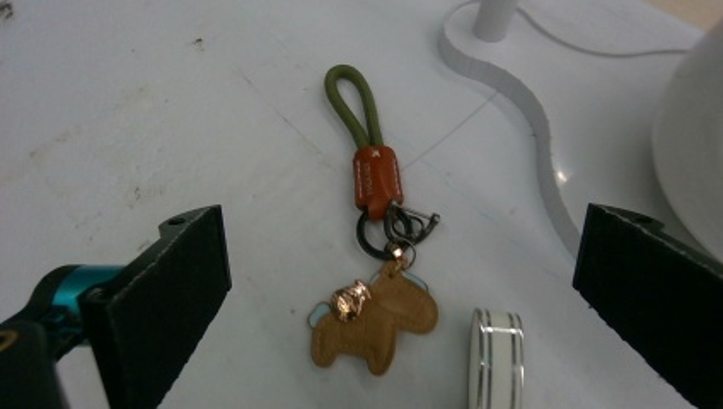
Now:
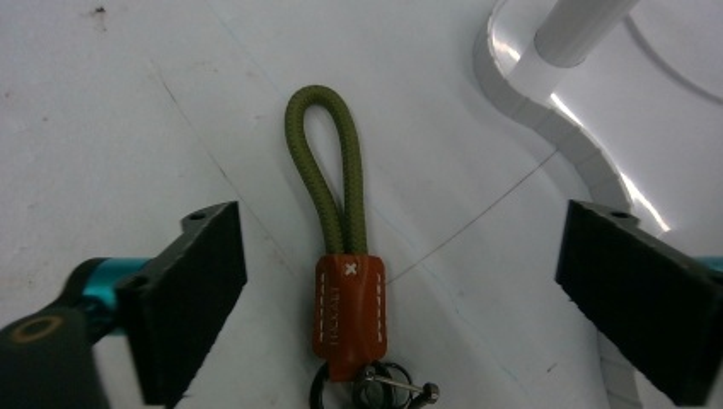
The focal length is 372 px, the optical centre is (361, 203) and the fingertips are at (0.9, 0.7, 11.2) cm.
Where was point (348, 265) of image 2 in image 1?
[374, 151]
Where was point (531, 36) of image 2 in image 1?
[470, 28]
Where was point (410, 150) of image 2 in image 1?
[404, 98]
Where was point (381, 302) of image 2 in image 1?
[396, 174]
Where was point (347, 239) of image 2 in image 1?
[371, 142]
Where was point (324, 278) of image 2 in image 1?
[359, 163]
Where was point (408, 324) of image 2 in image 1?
[415, 193]
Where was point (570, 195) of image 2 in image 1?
[510, 116]
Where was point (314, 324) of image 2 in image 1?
[355, 191]
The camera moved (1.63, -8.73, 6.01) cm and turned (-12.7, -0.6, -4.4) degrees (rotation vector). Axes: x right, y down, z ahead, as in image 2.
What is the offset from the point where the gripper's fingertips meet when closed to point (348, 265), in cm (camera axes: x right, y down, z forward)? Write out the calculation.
Same point in image 1: (374, 151)
Lens distortion: small
Corrected for the turn = (374, 151) rotated by (12.7, 0.6, 4.4) degrees = (386, 64)
Parallax in y = 64 - 265 = -201 px
Pixels from centre = 64 - 203 = -139 px
Depth = (focal length * move down - pixels from centre * move ahead) / parallax = (372 * (-8.73) - (-139) * 6.01) / (-201) = (-3247.56 - (-835.39)) / (-201) = -2412.17 / (-201) = 12.0 cm
Right of the camera = (x - centre x) * depth / focal length = (348 - 361) * 12.0 / 372 = -0.4 cm
Down from the camera = (y - centre y) * depth / focal length = (265 - 203) * 12.0 / 372 = 2.0 cm
From the fingertips = (right, down, depth) - fingertips = (-0.4, 2.0, 12.0) - (0.9, 0.7, 11.2) = (-1.3, 1.3, 0.8) cm
If I closed now, would that point be between the fingertips? maybe
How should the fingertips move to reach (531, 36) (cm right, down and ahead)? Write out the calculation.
Same point in image 1: (470, 28)
Lens distortion: small
Corrected for the turn = (470, 28) rotated by (12.7, 0.6, 4.4) degrees = (509, -76)
Parallax in y = -76 - 36 = -112 px
Pixels from centre = -76 - 203 = -279 px
Depth = (focal length * move down - pixels from centre * move ahead) / parallax = (372 * (-8.73) - (-279) * 6.01) / (-112) = (-3247.56 - (-1676.79)) / (-112) = -1570.77 / (-112) = 14.0 cm
Right of the camera ~ 6.5 cm
Down from the camera ~ -6.4 cm
From the fingertips = (right, down, depth) - fingertips = (6.5, -6.4, 14.0) - (0.9, 0.7, 11.2) = (5.6, -7.1, 2.8) cm
If I closed now, would that point be between the fingertips? no
